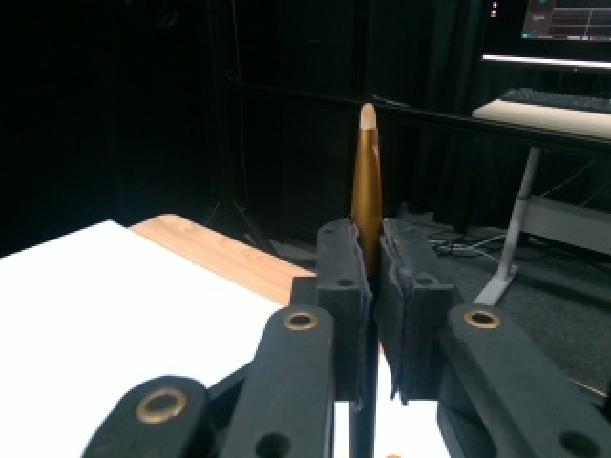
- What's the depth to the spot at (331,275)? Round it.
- Approximately 8 cm.
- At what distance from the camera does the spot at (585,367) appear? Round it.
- Approximately 126 cm.
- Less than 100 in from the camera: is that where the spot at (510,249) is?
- Yes.
